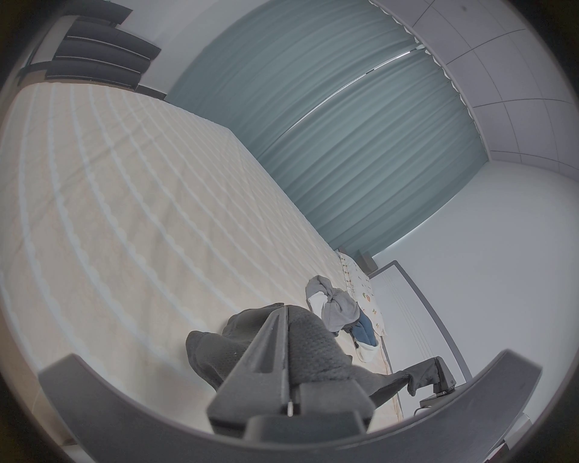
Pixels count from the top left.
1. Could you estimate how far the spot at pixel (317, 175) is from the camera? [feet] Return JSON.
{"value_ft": 4.9}
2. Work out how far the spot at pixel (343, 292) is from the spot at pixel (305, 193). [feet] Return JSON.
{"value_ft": 3.9}
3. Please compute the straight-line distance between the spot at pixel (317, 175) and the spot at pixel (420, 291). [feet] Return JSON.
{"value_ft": 4.6}
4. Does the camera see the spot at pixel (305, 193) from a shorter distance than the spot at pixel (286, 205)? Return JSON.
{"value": false}
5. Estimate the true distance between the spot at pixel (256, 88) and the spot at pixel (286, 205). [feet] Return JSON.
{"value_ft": 4.3}
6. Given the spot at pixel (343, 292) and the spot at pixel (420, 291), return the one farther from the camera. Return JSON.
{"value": "spot at pixel (420, 291)"}
